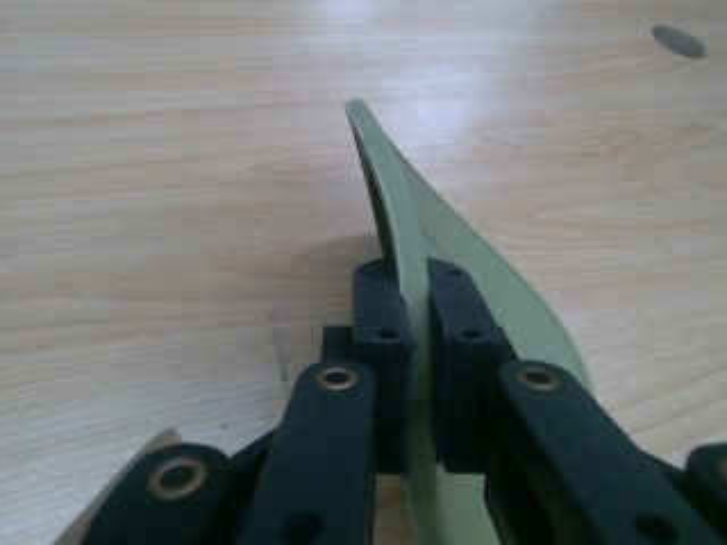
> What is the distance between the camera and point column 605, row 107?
Approximately 34 centimeters.
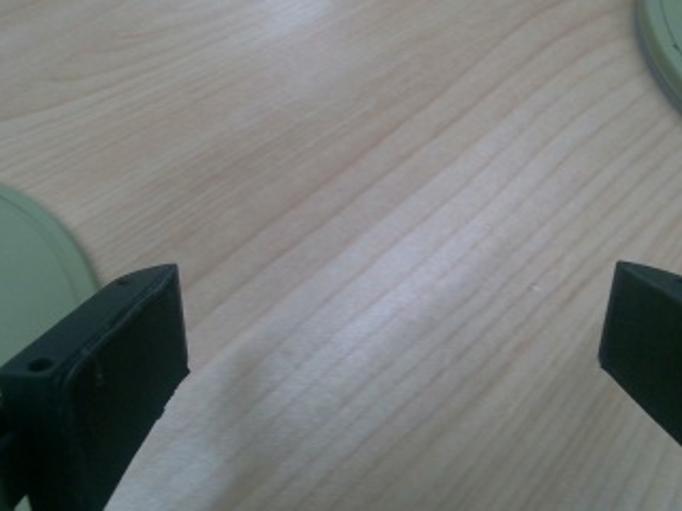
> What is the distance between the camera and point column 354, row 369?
Approximately 12 centimeters.
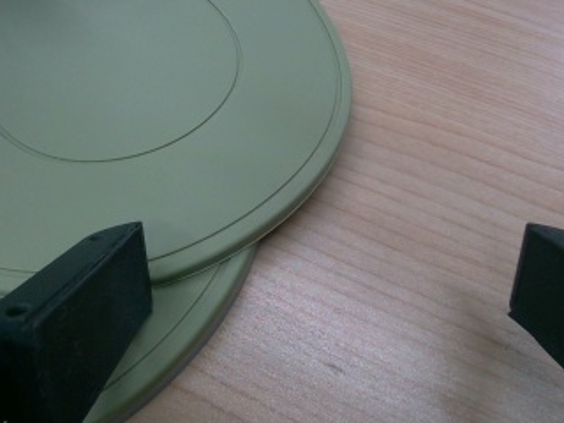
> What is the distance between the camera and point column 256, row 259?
Approximately 11 centimeters.
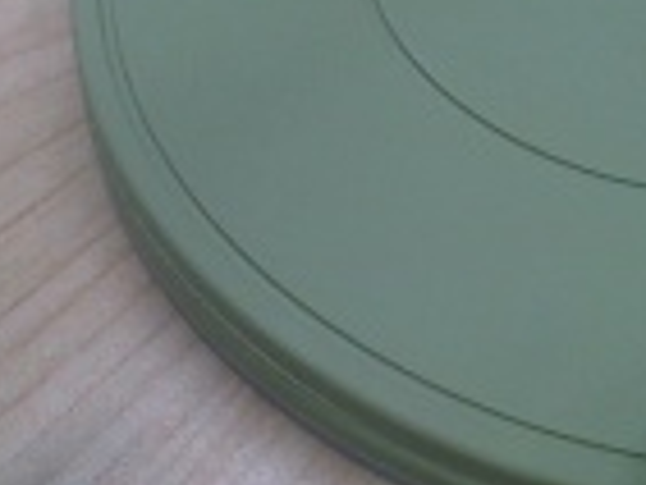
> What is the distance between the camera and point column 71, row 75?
Approximately 14 centimeters.
